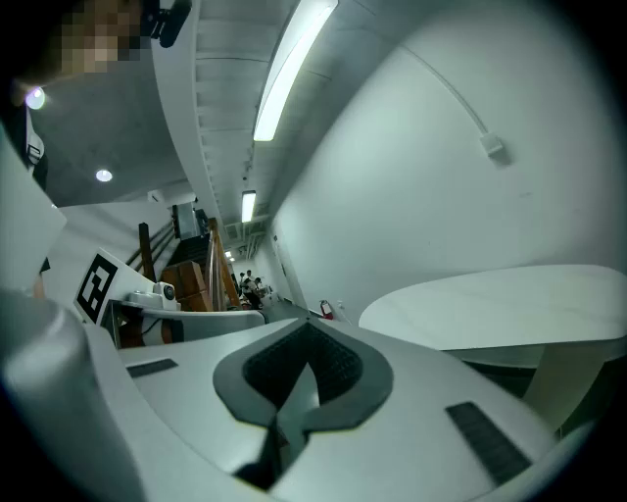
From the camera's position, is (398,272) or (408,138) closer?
(408,138)

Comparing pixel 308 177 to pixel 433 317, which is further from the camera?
pixel 308 177

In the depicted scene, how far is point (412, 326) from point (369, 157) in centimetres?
101.6

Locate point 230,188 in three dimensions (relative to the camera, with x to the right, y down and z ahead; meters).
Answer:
(-1.351, -0.992, 2.152)

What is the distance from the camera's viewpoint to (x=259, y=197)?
2.842 metres

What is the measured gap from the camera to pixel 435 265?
0.720m

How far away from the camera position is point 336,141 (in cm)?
108.4

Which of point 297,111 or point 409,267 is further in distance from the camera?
point 297,111

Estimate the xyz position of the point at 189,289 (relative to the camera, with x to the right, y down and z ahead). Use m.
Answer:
(-0.537, 0.176, 0.523)

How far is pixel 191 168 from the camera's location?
3.891ft

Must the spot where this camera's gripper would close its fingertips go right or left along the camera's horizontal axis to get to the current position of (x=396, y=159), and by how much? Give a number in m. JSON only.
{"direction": "right", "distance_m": 0.504}

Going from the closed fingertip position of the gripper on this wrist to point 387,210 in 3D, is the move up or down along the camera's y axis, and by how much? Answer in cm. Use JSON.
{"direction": "up", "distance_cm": 31.5}

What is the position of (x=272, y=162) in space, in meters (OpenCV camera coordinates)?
(-0.580, -1.254, 1.922)

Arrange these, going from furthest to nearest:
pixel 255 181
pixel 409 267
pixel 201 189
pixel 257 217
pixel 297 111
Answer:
pixel 257 217 > pixel 255 181 > pixel 201 189 > pixel 297 111 > pixel 409 267

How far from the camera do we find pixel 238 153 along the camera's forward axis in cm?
150.0

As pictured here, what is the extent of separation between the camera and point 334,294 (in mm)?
1872

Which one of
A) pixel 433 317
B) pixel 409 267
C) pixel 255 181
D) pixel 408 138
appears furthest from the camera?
pixel 255 181

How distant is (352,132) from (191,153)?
1446 millimetres

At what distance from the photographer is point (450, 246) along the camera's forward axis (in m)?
0.622

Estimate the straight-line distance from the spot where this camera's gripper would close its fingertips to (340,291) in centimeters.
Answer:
173.0

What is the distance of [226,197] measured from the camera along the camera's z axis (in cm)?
235.2

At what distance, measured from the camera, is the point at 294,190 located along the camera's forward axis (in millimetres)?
2020

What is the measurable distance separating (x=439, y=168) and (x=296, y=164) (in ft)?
5.346

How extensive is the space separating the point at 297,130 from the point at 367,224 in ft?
4.571

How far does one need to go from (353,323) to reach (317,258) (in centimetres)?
94.7

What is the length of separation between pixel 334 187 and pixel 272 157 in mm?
1148

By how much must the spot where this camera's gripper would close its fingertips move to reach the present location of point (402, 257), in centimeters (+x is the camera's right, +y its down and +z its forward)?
(61.4, 0.3, 81.4)
